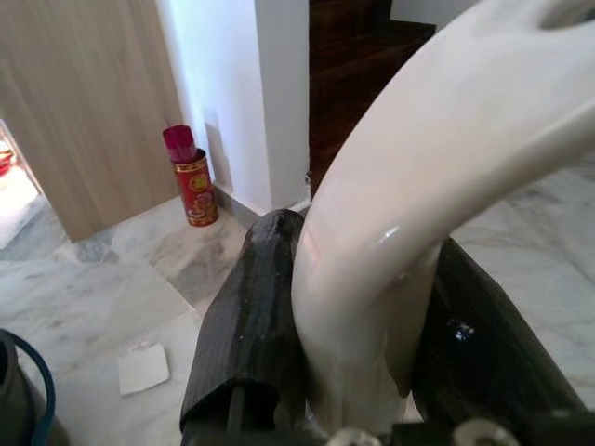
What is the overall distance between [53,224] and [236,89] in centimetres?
75.8

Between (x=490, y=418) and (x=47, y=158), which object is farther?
(x=47, y=158)

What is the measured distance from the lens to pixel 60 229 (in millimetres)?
1141

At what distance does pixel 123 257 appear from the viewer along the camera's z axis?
1.04m

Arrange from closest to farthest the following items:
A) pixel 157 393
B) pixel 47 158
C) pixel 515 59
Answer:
pixel 515 59, pixel 157 393, pixel 47 158

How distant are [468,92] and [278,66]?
2.651 ft

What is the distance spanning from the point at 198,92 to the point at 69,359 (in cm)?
72.3

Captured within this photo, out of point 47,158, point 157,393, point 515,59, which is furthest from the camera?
point 47,158

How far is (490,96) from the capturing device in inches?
2.79

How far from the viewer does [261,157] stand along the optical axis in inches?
36.52

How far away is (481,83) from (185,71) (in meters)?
1.07

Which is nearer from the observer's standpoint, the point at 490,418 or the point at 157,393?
the point at 490,418

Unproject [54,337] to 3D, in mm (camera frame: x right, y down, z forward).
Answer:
(-563, 275, 856)

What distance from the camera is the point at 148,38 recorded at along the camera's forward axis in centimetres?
99.1

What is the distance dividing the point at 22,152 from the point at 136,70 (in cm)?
35.2

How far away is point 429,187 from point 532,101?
0.074 feet

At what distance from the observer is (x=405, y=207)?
78 millimetres

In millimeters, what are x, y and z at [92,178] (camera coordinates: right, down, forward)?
(-582, -112, 1051)

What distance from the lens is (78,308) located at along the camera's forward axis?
911 mm

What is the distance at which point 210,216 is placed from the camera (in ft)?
3.69

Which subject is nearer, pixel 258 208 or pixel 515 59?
pixel 515 59

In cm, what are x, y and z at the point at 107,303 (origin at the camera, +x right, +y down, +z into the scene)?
(-47.4, 21.1, 92.1)

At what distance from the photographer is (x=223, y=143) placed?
1.04 meters
